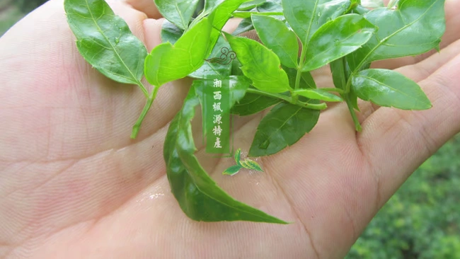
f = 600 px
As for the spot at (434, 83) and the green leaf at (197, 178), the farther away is the spot at (434, 83).
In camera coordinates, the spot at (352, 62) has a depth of 257 millimetres.
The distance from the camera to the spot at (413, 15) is 259 millimetres.
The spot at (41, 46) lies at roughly 264 millimetres from the camera.
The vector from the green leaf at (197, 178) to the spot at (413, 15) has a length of 118 millimetres.
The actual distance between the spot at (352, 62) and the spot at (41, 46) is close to 137 millimetres.
